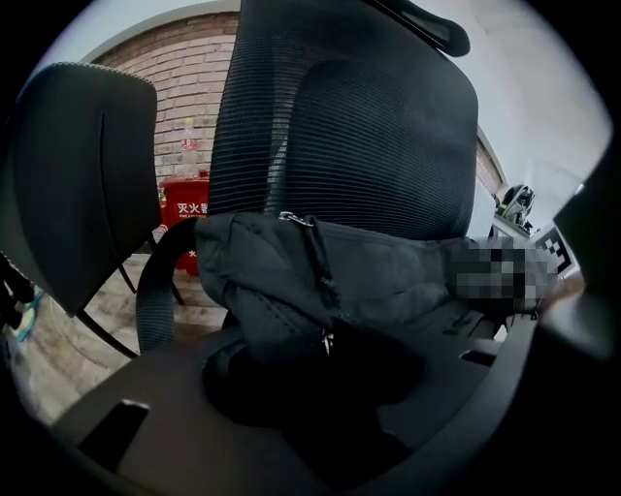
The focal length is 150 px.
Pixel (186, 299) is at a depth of 57.1 cm.
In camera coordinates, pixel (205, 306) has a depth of 57.4 cm.
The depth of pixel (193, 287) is 63.7 cm.
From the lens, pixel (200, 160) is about 54.3 cm away.
